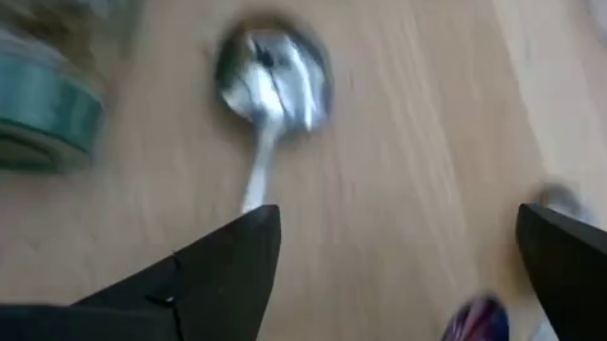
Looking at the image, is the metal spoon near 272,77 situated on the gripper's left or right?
left
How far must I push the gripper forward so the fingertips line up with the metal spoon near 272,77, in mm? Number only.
31
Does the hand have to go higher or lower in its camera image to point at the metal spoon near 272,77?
up
